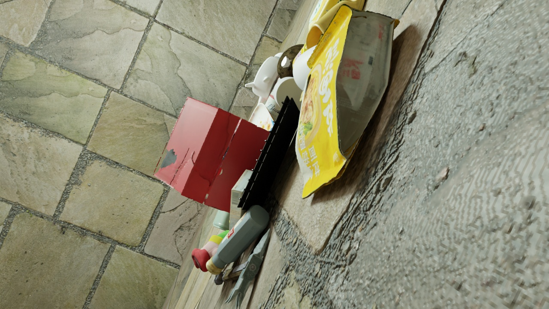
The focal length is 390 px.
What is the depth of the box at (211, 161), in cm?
90.6
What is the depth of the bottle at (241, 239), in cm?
77.1
